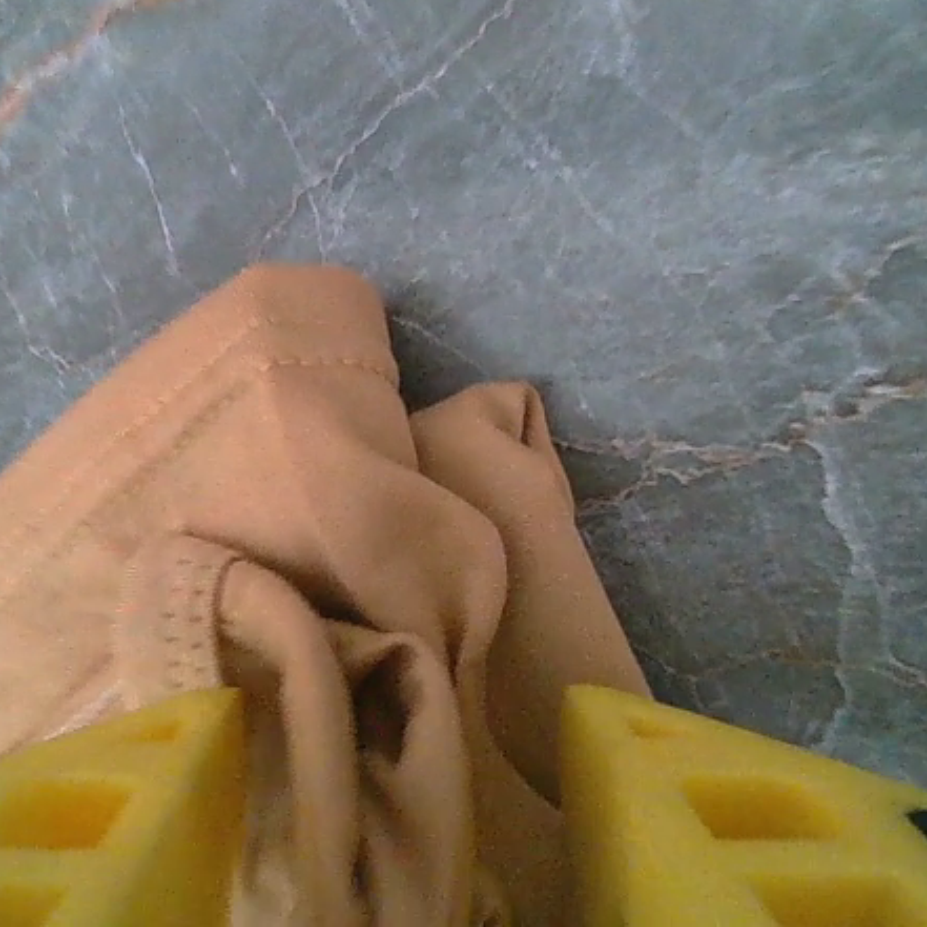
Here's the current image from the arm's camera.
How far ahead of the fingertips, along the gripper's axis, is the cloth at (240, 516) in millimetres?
22 mm.
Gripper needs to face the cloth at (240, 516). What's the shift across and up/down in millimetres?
Left: 21 mm / up: 14 mm.
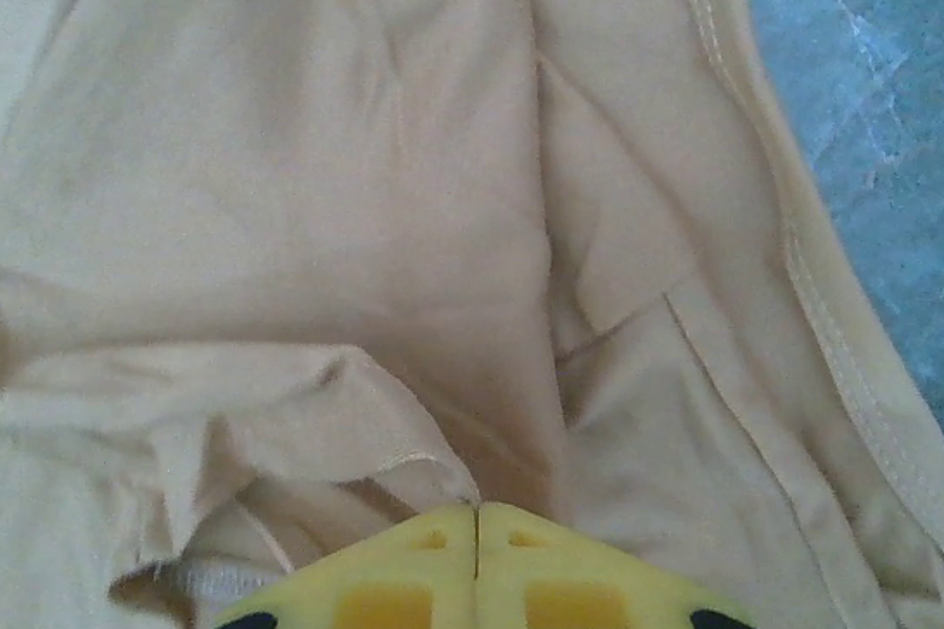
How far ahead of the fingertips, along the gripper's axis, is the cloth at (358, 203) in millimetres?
67 mm.
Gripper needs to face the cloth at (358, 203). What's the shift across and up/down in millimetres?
Left: 26 mm / up: 25 mm.
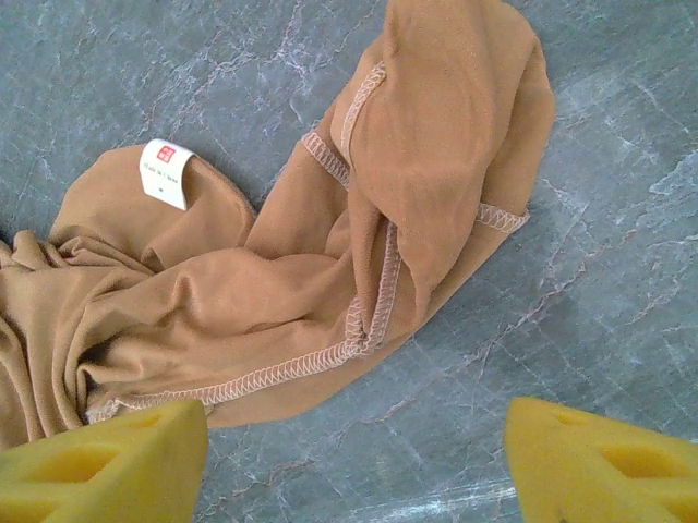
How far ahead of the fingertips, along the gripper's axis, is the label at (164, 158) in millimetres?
135 mm.
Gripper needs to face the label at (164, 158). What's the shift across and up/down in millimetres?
Left: 91 mm / up: 27 mm.
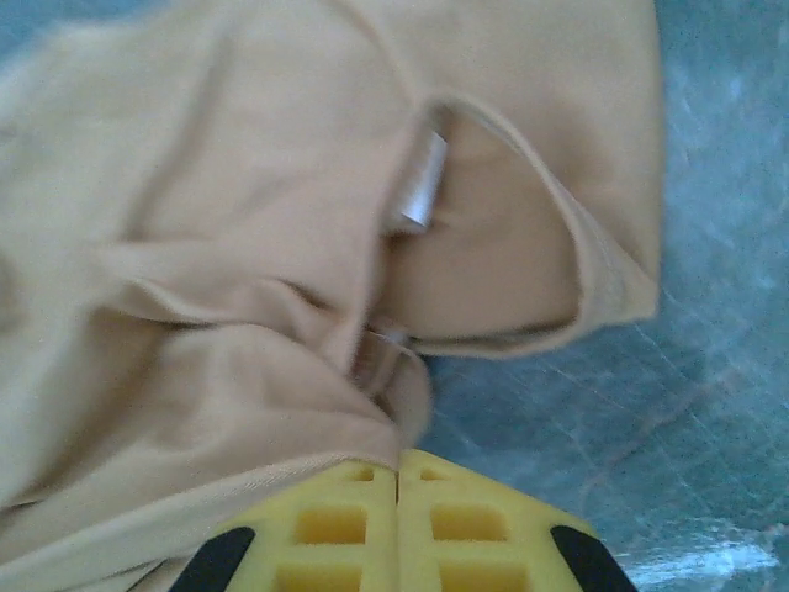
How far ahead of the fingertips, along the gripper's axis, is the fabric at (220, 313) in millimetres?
73 mm.
